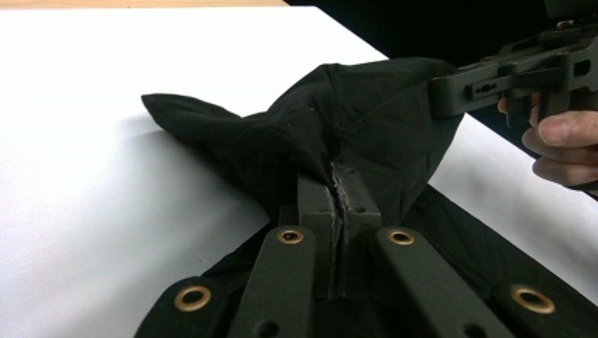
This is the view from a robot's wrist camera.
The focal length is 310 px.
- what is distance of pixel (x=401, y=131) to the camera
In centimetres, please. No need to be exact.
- Pixel (x=401, y=131) sits about 17 cm away.
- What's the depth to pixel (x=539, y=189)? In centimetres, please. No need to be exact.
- Close to 32 cm.
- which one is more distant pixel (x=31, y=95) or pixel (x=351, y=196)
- I'd go with pixel (x=31, y=95).
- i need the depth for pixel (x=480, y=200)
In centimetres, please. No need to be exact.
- 26 cm from the camera.
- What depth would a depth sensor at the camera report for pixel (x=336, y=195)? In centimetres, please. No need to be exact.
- About 10 cm from the camera.
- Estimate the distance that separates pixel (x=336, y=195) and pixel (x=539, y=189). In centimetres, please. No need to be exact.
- Approximately 33 cm.
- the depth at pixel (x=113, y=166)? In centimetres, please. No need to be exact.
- 16 cm from the camera.
